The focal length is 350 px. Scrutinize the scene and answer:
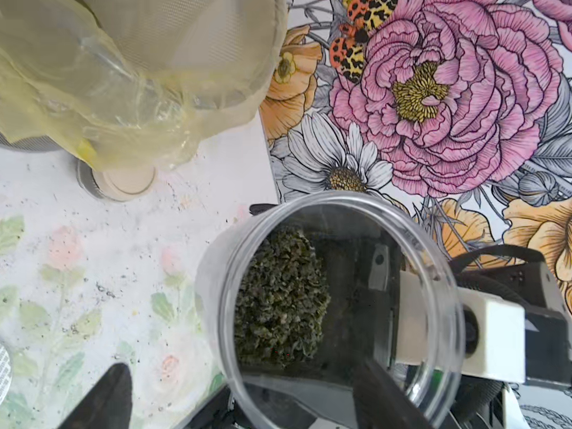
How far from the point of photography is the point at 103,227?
1.433ft

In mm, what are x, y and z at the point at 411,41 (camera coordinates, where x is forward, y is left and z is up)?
(636, -219, 290)

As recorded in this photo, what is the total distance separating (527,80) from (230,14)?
19.04 inches

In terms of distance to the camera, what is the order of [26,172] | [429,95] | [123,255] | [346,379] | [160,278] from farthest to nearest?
[429,95]
[160,278]
[123,255]
[26,172]
[346,379]

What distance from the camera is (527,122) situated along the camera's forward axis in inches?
23.10

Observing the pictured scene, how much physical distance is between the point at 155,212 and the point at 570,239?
2.084 feet

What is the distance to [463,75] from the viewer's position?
61.1cm

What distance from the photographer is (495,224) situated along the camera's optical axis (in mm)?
647

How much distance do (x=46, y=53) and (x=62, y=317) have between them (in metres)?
0.33

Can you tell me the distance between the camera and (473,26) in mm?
587

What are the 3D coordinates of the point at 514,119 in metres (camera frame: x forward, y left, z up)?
(0.594, -0.357, 0.144)

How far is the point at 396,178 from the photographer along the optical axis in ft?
2.33

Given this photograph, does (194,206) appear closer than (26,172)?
No

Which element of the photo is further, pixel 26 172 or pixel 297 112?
pixel 297 112

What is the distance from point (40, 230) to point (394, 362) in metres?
0.38

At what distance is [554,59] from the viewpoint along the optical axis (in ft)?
1.81

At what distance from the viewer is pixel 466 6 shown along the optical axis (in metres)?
0.58

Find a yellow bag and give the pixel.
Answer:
(109, 13)
